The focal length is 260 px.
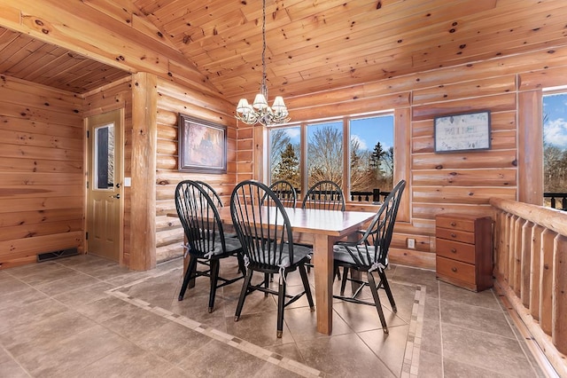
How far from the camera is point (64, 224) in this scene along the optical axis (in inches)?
156

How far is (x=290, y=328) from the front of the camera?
1.96 meters

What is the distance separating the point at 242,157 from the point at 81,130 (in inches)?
101

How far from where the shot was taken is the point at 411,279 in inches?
116

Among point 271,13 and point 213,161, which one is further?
point 213,161

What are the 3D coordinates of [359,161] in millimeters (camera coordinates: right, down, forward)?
(1155, -412, 4012)

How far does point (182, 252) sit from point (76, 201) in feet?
6.31

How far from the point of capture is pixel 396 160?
3545 mm

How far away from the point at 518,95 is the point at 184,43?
4.09 m

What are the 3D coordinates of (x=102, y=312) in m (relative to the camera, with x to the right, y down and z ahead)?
(-1.51, 1.03, 2.20)

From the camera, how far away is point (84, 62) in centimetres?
313

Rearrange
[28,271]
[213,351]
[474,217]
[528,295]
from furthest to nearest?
[28,271] → [474,217] → [528,295] → [213,351]

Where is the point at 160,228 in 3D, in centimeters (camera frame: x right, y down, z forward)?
(-163, 52, 350)

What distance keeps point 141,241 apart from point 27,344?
5.07 feet

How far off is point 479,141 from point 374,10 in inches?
74.2

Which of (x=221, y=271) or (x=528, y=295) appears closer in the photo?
(x=528, y=295)

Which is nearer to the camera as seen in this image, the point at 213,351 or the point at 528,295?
the point at 213,351

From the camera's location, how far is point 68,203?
13.2 ft

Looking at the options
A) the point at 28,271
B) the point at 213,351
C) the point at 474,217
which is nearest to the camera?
the point at 213,351

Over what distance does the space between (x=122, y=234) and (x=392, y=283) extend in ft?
11.1

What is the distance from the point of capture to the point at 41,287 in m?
2.71

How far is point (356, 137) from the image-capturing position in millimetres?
4008

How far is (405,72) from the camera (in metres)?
3.40
